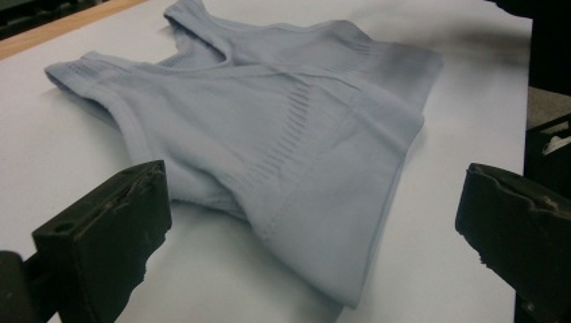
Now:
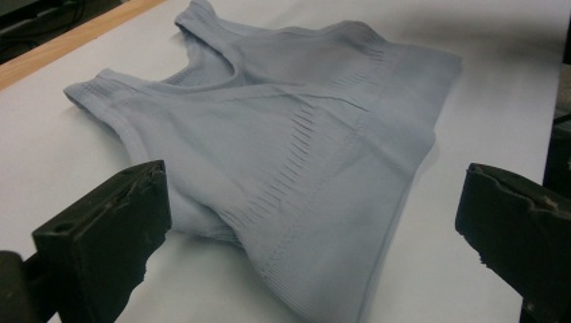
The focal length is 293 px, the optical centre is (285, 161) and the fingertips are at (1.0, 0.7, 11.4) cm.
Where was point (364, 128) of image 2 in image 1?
[358, 106]
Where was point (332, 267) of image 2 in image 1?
[334, 231]
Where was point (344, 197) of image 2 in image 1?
[342, 167]
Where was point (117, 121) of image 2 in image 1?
[105, 96]
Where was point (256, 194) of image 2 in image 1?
[254, 162]
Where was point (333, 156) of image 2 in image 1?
[330, 130]
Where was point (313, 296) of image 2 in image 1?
[316, 258]
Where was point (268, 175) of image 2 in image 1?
[266, 145]
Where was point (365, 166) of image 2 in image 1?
[361, 140]
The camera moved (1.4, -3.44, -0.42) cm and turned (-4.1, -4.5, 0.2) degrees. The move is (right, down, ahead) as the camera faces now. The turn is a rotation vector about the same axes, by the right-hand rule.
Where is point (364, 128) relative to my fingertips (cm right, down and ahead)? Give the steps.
Same point in image 1: (358, 106)
Lens distortion: small
With the camera's turn undone = (358, 106) rotated by (4.1, 4.5, -0.2) degrees = (384, 82)
Parallax in y = 82 - 128 = -46 px
Pixels from centre = 82 - 161 = -79 px
Depth = (focal length · move down - pixels from centre · move ahead) / parallax = (293 · (-3.44) - (-79) · (-0.42)) / (-46) = (-1007.92 - 33.18) / (-46) = -1041.1 / (-46) = 22.6 cm
Right of the camera = (x - centre x) · depth / focal length = (364 - 285) · 22.6 / 293 = 6.1 cm
Down from the camera = (y - centre y) · depth / focal length = (128 - 161) · 22.6 / 293 = -2.5 cm
From the fingertips = (right, down, depth) - fingertips = (6.1, -2.5, 22.6) - (1.0, 0.7, 11.4) = (5.1, -3.2, 11.2) cm
Would closing now pinch that exact spot? no
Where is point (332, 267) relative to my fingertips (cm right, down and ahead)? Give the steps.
Same point in image 1: (334, 231)
Lens distortion: small
With the camera's turn undone = (334, 231) rotated by (4.1, 4.5, -0.2) degrees = (357, 210)
Parallax in y = 210 - 267 = -57 px
Pixels from centre = 210 - 161 = 49 px
Depth = (focal length · move down - pixels from centre · move ahead) / parallax = (293 · (-3.44) - 49 · (-0.42)) / (-57) = (-1007.92 - (-20.58)) / (-57) = -987.34 / (-57) = 17.3 cm
Right of the camera = (x - centre x) · depth / focal length = (332 - 285) · 17.3 / 293 = 2.8 cm
Down from the camera = (y - centre y) · depth / focal length = (267 - 161) · 17.3 / 293 = 6.3 cm
From the fingertips = (right, down, depth) - fingertips = (2.8, 6.3, 17.3) - (1.0, 0.7, 11.4) = (1.8, 5.6, 5.9) cm
Would closing now pinch that exact spot? no
